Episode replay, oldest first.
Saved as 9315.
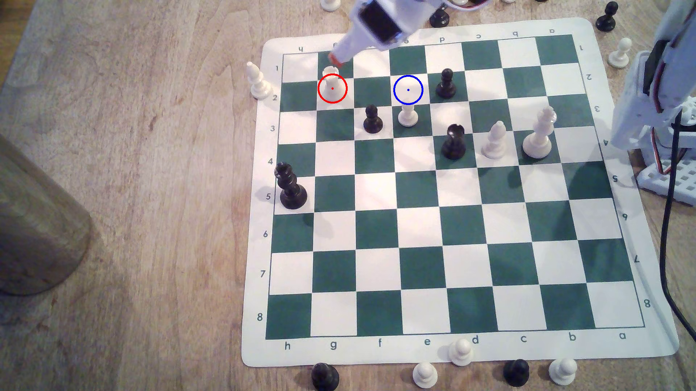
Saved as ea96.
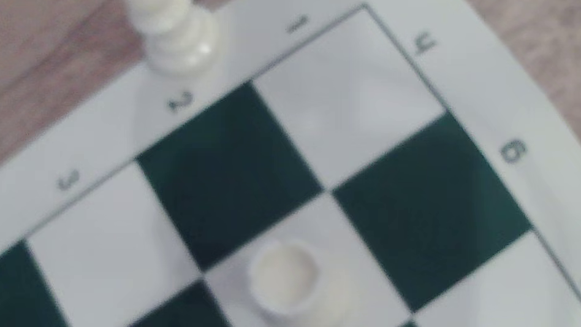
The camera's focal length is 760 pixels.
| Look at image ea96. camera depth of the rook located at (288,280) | 6.9 inches |
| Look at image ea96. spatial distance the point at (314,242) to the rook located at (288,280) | 0.5 inches |
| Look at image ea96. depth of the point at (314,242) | 7.3 inches |
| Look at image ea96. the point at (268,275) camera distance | 6.9 inches |
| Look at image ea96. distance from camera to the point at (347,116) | 7.6 inches |
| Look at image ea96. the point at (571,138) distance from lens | 7.2 inches |
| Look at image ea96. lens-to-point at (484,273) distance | 6.9 inches |
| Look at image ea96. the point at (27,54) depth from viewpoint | 8.5 inches |
